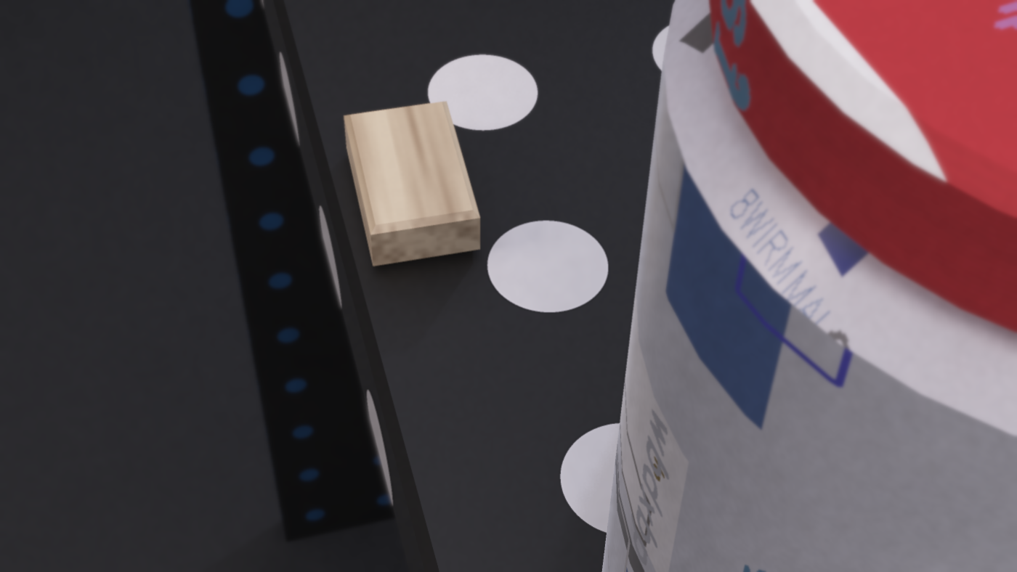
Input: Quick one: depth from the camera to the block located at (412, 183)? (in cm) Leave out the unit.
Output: 28.6
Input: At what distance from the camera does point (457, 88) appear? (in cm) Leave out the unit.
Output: 31.8
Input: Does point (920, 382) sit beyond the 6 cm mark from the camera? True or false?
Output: true
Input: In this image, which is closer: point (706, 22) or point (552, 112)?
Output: point (706, 22)
